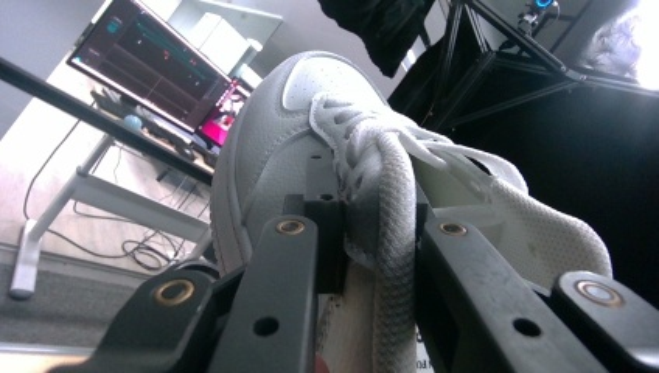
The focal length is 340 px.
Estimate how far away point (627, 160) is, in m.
1.408
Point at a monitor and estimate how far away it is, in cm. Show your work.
Position in the image: (131, 53)
Endpoints: (130, 98), (176, 33)
Size in pixels = √((176 − 130)² + (98 − 33)²) = 80 px
Actual size ≈ 34.6 cm
Distance = focal length × actual size ÷ size in pixels = 340 × 34.6 ÷ 80 = 147.1 cm
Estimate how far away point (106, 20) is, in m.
1.265
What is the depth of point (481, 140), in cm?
181.0
